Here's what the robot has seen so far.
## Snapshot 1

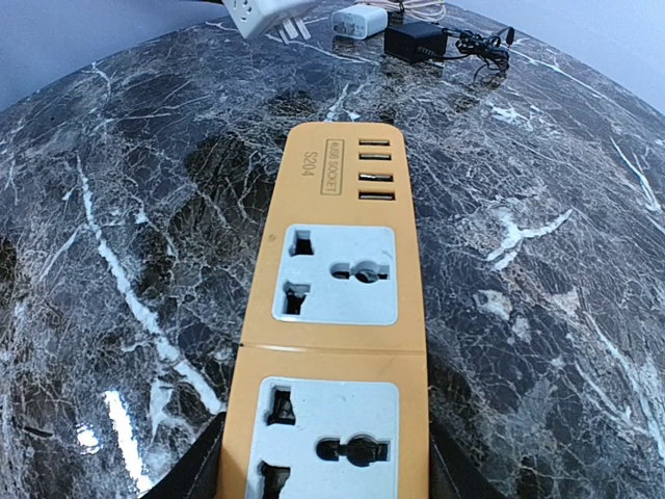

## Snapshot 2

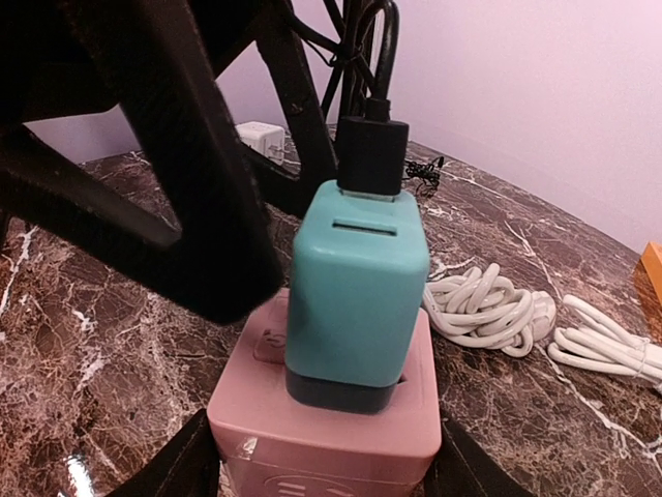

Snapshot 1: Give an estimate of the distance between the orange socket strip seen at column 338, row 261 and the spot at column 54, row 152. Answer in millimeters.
257mm
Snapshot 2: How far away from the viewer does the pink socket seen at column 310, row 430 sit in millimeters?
74mm
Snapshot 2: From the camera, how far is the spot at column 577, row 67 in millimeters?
407mm
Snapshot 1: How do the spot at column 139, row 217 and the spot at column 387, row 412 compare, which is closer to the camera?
the spot at column 387, row 412
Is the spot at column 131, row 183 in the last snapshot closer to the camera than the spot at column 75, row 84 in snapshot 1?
no
